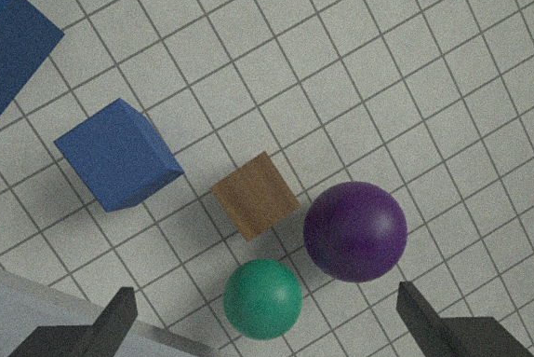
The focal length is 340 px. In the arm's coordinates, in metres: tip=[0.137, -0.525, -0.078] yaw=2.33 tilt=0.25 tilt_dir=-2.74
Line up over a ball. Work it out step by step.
Ball: pixel (262, 299)
Spot straight below the gripper: (262, 282)
Gap right in the picture ≈ 0.000 m
Gap up in the picture ≈ -0.007 m
Picture right, in the arm's axes = (cos(yaw), sin(yaw)) = (cos(2.33), sin(2.33)) = (-0.688, 0.725)
Picture up, in the arm's axes = (-sin(yaw), cos(yaw)) = (-0.725, -0.688)
Move = gap right · picture right + gap up · picture up = 0.000 · (-0.688, 0.725) + (-0.007) · (-0.725, -0.688) = (0.005, 0.005) m
Goal = tip + move = (0.137, -0.525) + (0.005, 0.005) = (0.142, -0.520) m
Distance to move = √(0.005² + 0.005²) = 0.007 m
Already lined up (within 0.02 m)? 0.007 < 0.02, so yes
